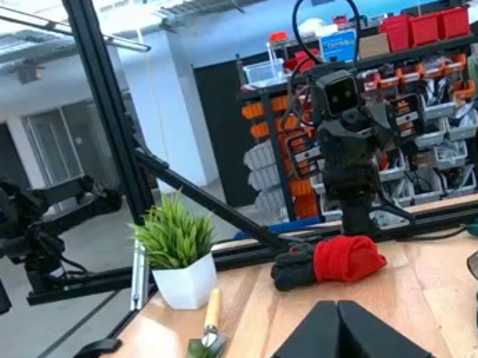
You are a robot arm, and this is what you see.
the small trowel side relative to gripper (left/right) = left
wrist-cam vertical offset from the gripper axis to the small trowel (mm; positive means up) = -234
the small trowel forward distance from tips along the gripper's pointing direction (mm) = 335
